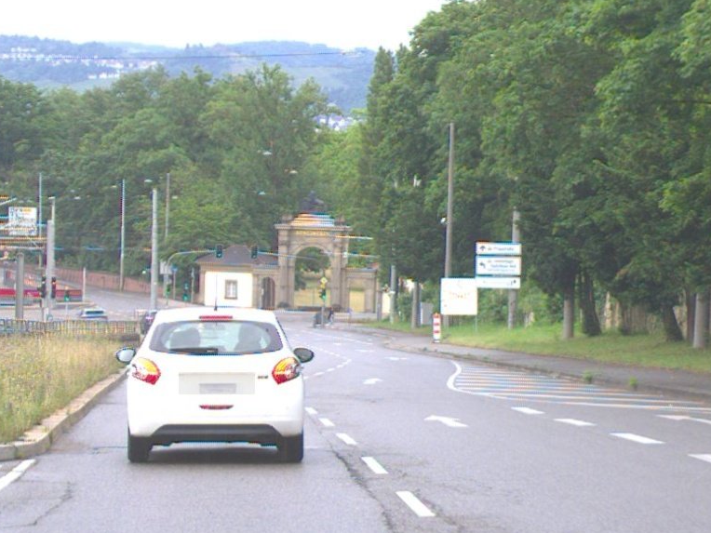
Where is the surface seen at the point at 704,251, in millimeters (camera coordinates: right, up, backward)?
(8314, 363, -75991)

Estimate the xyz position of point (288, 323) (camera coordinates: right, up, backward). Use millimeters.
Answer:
(-620, -519, -29155)

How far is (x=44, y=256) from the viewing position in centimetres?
7696

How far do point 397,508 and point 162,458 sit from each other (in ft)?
22.5

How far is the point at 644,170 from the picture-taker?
252ft

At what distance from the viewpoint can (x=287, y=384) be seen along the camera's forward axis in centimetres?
2903

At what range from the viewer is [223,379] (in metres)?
29.0

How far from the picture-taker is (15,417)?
31.0 meters

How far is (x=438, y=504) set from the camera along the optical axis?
23.6m

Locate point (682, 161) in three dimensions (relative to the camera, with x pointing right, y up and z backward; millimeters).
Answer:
(7826, 2502, -76283)

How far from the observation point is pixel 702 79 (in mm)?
69469

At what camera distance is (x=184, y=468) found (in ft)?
92.7

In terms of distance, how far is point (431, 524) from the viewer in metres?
21.7
